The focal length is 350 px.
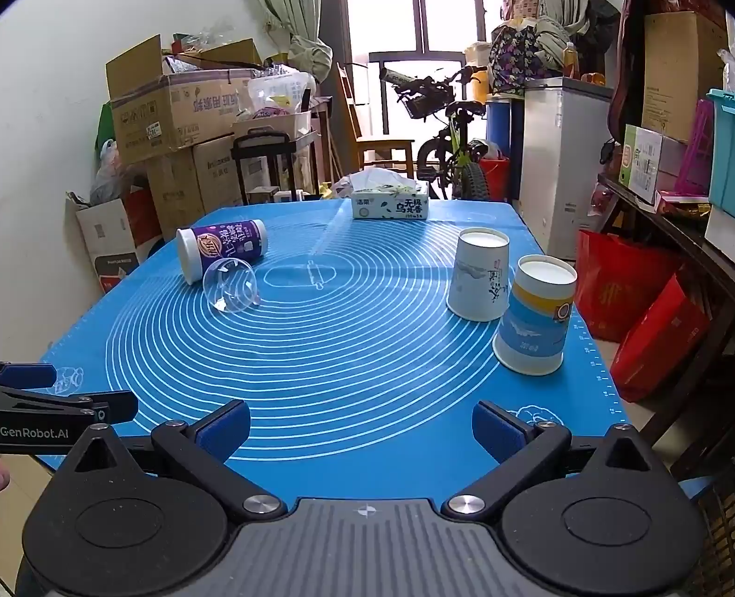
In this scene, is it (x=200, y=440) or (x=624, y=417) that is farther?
(x=624, y=417)

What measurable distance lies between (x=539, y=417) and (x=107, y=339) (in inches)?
19.46

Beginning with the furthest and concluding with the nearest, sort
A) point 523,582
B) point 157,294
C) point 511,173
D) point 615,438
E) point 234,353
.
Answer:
point 511,173
point 157,294
point 234,353
point 615,438
point 523,582

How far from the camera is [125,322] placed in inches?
15.46

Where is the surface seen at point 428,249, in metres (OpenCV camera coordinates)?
(0.089, -0.072, 0.502)

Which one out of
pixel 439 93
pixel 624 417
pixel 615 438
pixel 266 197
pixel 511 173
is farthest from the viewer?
pixel 511 173

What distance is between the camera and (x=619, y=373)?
756mm

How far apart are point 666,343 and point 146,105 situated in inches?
59.86

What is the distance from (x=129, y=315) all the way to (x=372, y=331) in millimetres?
348

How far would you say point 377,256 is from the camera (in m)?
0.49

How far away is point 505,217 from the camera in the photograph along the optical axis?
613 mm

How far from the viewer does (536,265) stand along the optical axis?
263 millimetres

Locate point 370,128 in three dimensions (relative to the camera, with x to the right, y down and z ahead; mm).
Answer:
(30, -1512, 2834)

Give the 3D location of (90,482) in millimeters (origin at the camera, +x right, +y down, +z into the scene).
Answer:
(-58, 37, 47)

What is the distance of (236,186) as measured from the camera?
1.08 meters

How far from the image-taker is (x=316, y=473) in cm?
21.2

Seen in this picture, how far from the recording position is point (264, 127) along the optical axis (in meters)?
0.91

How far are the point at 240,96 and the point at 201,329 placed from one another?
873 mm

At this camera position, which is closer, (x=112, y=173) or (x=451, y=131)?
(x=112, y=173)

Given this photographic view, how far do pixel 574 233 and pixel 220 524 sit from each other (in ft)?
5.45

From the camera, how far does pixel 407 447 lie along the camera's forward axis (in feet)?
0.74

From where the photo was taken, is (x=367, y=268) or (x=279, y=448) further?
(x=367, y=268)

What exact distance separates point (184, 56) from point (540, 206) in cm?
170.5
